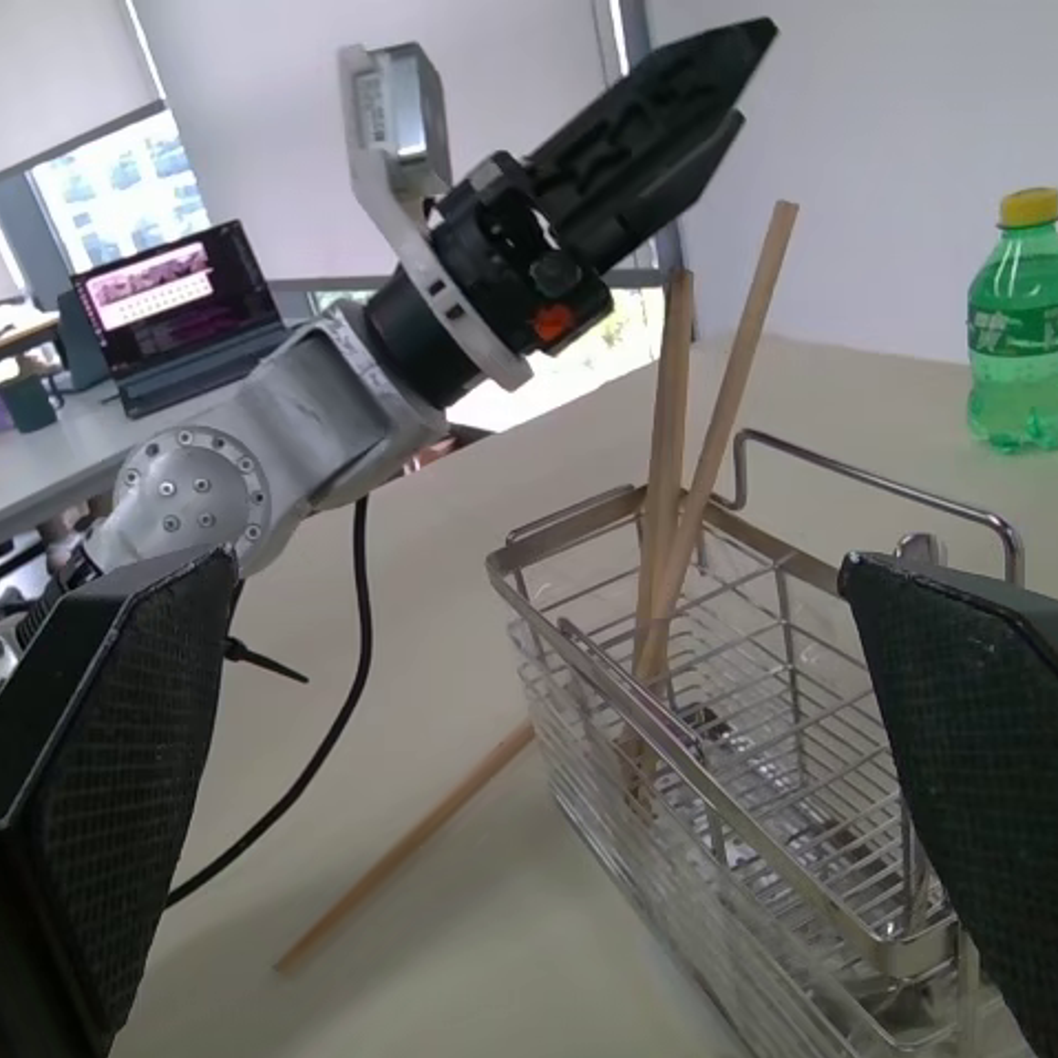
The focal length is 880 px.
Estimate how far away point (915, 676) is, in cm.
8.7
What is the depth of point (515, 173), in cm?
25.2
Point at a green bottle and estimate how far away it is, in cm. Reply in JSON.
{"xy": [1028, 323], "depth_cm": 52.7}
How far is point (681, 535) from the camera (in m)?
0.322
